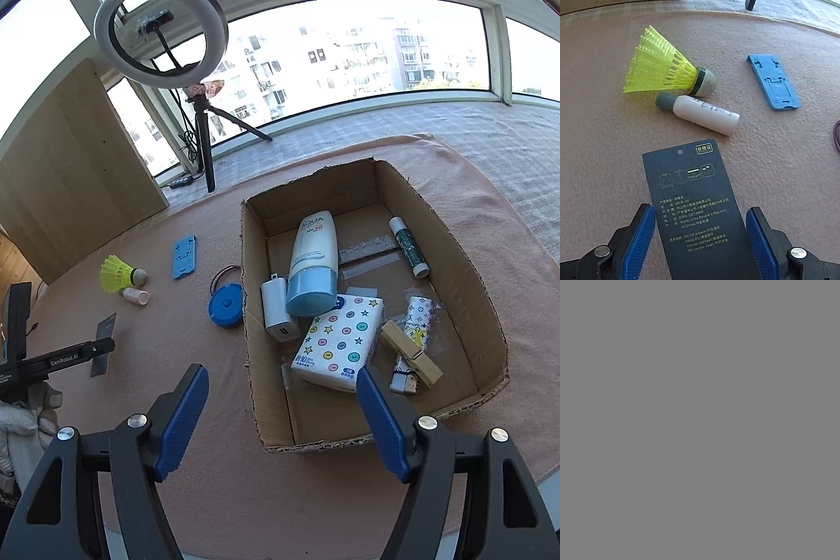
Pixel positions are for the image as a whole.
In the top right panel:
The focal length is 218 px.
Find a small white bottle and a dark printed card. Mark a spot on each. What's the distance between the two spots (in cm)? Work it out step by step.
Small white bottle: pixel (699, 113), depth ≈ 17.5 cm
Dark printed card: pixel (699, 215), depth ≈ 12.2 cm
Difference across the image ≈ 6.8 cm
Depth difference = 17.5 − 12.2 = 5.3 cm
Total distance = √(difference across the image² + depth difference²) = √(6.8² + 5.3²) = 8.6 cm
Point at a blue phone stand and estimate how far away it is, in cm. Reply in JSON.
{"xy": [773, 81], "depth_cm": 21.7}
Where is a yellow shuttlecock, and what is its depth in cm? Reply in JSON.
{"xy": [660, 67], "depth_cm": 16.2}
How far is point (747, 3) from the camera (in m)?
0.29
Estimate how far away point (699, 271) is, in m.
0.11
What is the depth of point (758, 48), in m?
0.25
